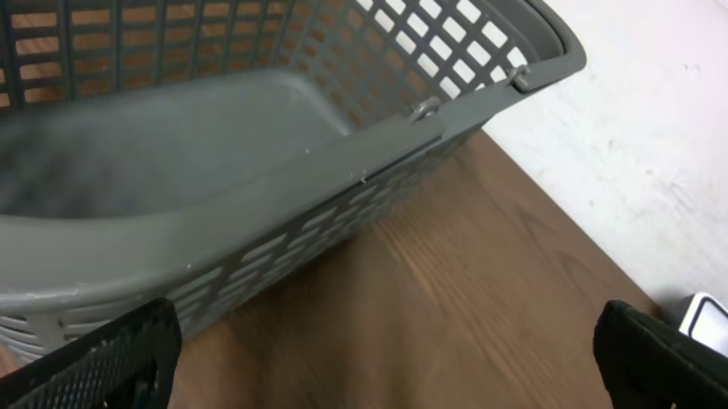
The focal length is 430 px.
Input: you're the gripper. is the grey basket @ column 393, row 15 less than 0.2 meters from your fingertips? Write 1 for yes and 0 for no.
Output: 0
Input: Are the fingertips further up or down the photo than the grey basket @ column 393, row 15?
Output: down
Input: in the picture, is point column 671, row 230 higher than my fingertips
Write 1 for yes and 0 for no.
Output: 1
